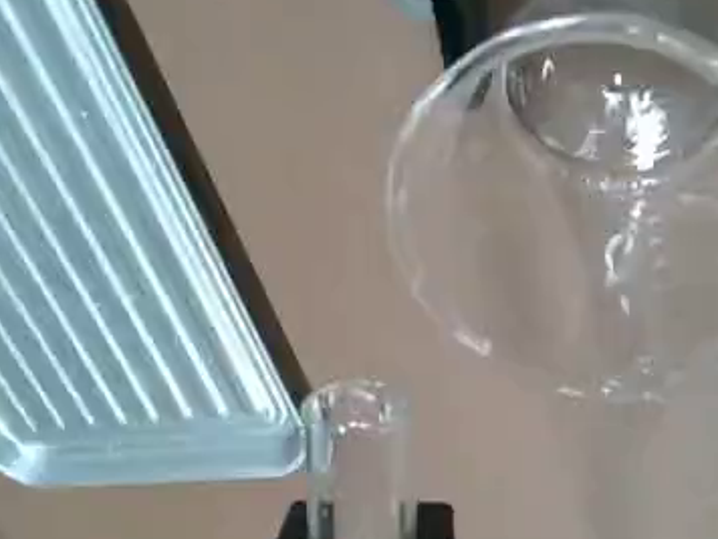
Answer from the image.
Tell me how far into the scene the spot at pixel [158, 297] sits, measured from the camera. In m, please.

0.328 m

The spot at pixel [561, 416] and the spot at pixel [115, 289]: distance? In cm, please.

18.9 cm

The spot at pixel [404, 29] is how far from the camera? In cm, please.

23.8 cm

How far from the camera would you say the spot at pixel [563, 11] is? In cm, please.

19.0 cm

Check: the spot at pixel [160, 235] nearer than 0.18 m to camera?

Nope

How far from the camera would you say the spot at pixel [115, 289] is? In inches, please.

13.1 in

